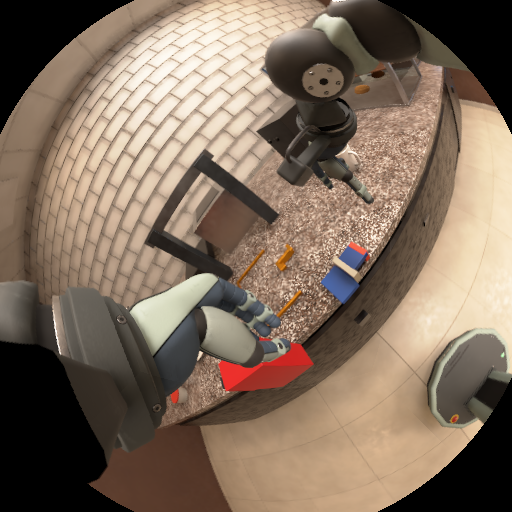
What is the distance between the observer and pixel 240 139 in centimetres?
122.0

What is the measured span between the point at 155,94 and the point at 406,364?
103.99 inches

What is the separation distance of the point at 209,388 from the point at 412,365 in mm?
1145

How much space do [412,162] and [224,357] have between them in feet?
2.206

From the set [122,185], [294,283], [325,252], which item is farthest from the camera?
[122,185]

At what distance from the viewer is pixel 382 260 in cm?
39.6

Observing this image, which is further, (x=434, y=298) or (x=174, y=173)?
(x=174, y=173)

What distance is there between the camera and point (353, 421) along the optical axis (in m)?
0.607

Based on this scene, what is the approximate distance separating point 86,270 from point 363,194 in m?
2.176

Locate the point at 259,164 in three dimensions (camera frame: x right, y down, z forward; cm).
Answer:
(3.1, -82.0, 138.2)

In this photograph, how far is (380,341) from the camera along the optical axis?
816 mm

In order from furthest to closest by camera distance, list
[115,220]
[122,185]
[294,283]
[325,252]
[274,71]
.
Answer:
[115,220]
[122,185]
[294,283]
[325,252]
[274,71]

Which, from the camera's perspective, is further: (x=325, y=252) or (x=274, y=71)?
(x=325, y=252)

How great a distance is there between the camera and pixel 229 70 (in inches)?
33.08

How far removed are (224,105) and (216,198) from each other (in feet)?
3.332

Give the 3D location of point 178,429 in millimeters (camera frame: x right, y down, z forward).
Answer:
(-1001, 2240, 1211)

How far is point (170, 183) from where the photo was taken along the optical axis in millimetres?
1200

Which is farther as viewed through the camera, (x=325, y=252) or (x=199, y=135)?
(x=199, y=135)

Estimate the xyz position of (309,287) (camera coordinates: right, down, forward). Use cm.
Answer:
(15.2, 8.9, 46.3)

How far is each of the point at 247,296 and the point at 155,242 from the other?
62.8 centimetres

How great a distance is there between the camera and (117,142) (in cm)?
84.5

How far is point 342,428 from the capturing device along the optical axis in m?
0.618

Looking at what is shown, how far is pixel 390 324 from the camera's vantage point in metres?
0.818
